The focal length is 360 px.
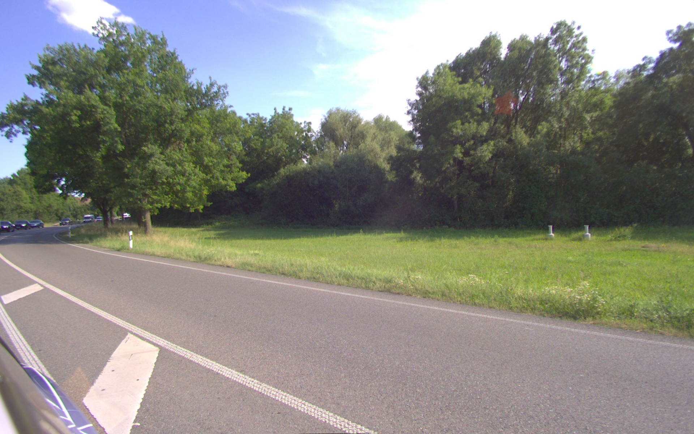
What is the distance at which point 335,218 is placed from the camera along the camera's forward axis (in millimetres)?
41491

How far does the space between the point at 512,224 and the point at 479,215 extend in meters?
6.29

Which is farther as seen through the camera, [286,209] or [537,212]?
[286,209]

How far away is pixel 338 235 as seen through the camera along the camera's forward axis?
33576 mm

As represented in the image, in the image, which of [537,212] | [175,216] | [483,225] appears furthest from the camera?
[175,216]

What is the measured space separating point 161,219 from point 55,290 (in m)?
68.8

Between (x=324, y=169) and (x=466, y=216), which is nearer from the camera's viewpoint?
(x=466, y=216)

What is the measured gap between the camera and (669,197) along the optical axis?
27218 millimetres

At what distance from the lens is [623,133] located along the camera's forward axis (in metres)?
28.9

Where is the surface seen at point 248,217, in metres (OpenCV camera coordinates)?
(-14.00, 0.33, 54.45)

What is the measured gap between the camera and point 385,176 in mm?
39421

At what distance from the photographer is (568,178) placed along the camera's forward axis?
2856cm

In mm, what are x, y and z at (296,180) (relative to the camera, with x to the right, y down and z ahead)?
(-5593, -4281, 44949)

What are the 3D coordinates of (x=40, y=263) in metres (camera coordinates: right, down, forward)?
(-10.98, 1.69, 13.14)

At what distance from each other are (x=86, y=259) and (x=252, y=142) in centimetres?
4275

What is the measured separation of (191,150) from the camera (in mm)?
29236

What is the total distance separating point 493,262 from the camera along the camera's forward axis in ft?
46.7

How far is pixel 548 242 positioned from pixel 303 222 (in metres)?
28.7

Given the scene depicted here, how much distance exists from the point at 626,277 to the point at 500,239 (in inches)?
514

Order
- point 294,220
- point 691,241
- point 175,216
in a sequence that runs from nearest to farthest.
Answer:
point 691,241 < point 294,220 < point 175,216

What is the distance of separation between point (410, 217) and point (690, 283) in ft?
92.2

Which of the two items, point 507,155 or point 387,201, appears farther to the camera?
point 387,201

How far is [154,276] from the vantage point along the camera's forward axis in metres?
9.70
